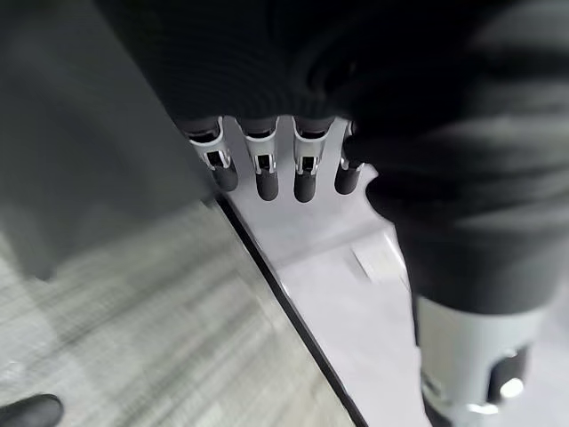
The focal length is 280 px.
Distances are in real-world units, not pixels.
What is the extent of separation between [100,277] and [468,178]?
0.677 meters

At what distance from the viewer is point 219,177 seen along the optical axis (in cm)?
15.8

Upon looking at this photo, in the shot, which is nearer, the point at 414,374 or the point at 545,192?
the point at 545,192

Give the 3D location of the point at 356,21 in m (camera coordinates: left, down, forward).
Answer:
(-0.013, -0.041, 0.055)

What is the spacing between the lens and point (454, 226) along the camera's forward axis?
0.223 ft

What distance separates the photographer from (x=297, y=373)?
823mm

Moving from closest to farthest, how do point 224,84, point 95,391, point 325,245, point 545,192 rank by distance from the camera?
1. point 545,192
2. point 224,84
3. point 95,391
4. point 325,245

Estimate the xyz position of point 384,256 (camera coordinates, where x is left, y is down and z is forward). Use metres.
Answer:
(-0.206, 0.059, 0.611)

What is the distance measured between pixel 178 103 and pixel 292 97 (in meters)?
0.040

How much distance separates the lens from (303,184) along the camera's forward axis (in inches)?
7.21

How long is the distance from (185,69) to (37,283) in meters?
0.627

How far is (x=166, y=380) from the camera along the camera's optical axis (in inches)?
23.73

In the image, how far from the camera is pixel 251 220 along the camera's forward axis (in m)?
0.850

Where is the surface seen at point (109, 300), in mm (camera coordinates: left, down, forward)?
(371, 145, 574)

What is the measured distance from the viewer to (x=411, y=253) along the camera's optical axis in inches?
3.46

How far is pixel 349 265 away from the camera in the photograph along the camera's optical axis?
26.83 inches

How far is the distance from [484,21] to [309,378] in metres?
0.940

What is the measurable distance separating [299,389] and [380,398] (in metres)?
0.234

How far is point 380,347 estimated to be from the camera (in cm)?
72.5

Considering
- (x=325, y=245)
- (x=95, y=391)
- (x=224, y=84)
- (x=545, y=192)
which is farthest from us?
(x=325, y=245)

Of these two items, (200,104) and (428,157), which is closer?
(428,157)

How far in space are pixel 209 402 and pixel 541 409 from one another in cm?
67.9

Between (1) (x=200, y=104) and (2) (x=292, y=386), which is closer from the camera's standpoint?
(1) (x=200, y=104)
